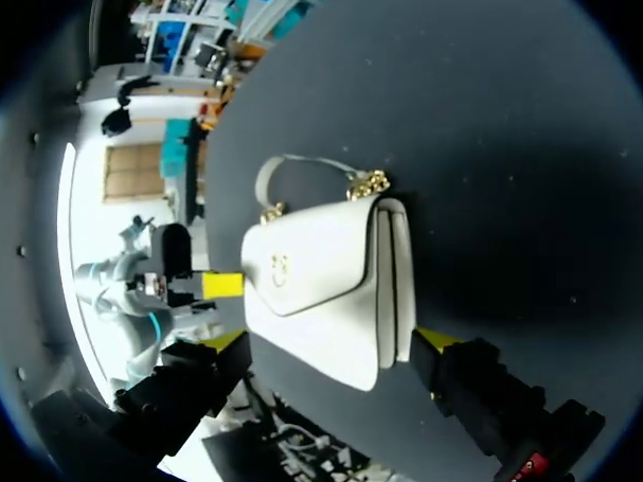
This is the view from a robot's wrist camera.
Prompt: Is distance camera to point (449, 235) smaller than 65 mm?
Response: no

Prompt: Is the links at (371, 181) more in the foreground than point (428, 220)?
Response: no

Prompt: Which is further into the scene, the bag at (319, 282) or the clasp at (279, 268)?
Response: the clasp

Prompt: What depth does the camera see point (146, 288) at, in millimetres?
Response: 233 mm

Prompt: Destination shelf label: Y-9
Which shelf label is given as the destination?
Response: The destination shelf label is Y-9.

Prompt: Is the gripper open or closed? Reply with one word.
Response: Open

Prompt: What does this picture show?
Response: A white handbag with gold hardware sits on a dark surface between the yellow-tipped fingers of a gripper, with a robot arm and a cluttered workspace in the background.

